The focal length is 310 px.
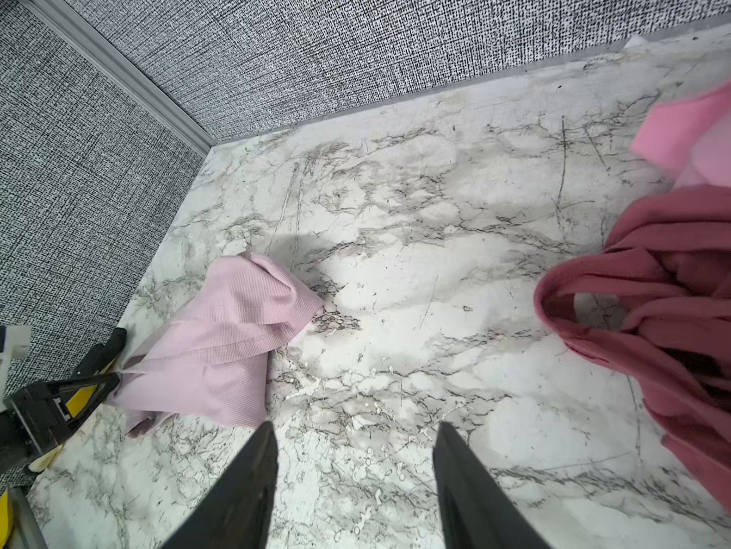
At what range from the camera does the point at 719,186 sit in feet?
0.61

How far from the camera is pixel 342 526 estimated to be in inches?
10.66

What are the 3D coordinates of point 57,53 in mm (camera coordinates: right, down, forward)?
(-567, -382, 541)

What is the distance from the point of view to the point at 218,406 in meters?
0.34

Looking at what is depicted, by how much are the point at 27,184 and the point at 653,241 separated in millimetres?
859

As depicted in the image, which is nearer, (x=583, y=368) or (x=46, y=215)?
(x=583, y=368)

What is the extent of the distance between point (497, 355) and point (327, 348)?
174 millimetres

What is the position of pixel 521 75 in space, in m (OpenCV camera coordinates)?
(0.183, -0.219, 0.363)

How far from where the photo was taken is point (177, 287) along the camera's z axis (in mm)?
548

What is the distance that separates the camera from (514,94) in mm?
358

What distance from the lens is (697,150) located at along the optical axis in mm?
201

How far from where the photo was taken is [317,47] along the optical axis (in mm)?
465

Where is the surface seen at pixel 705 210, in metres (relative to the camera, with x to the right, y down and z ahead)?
(0.197, -0.035, 0.184)

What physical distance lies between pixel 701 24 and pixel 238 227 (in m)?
0.60

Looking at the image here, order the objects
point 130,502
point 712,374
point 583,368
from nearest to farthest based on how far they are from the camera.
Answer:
point 712,374 < point 583,368 < point 130,502

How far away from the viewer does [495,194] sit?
0.32m

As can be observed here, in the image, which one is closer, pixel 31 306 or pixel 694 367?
pixel 694 367

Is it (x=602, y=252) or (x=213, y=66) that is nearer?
(x=602, y=252)

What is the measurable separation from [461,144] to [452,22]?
15.1 centimetres

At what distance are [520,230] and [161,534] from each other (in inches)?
19.46

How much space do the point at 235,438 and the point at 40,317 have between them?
1.663 ft

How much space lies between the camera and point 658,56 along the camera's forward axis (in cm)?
29.4

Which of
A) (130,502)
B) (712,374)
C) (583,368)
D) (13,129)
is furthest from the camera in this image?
(13,129)
